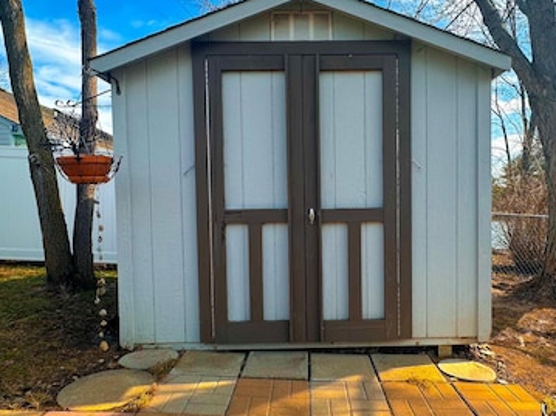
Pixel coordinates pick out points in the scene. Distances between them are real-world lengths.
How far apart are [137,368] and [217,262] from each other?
1041 mm

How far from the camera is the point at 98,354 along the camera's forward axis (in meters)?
3.80

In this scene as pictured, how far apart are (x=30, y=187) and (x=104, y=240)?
5.49 feet

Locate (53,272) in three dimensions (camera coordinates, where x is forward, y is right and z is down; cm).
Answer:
(560, -273, 81)

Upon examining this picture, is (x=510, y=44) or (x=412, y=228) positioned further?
(x=510, y=44)

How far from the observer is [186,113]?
12.5ft

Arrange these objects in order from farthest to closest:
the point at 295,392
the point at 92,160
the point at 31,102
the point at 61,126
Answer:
the point at 61,126, the point at 31,102, the point at 92,160, the point at 295,392

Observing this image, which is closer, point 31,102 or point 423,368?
point 423,368

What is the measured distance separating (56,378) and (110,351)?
529mm

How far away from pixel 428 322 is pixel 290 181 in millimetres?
1738

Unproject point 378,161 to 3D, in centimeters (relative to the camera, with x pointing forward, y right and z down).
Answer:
(370, 88, -40)

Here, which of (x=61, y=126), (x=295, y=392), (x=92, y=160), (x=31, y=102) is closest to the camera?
(x=295, y=392)

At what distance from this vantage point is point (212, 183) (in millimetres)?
3772

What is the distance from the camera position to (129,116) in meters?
3.84

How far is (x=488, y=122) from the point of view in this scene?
3.67 metres

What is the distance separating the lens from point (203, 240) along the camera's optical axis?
3.78 meters

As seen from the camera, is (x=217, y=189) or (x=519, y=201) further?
(x=519, y=201)

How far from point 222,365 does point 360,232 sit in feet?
5.21

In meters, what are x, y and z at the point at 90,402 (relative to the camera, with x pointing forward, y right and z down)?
(2.98, -1.23, 1.30)

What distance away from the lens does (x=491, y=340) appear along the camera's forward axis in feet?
13.4

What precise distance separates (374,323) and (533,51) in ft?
14.8

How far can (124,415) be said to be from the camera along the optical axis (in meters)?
2.80

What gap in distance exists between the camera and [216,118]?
3.75m
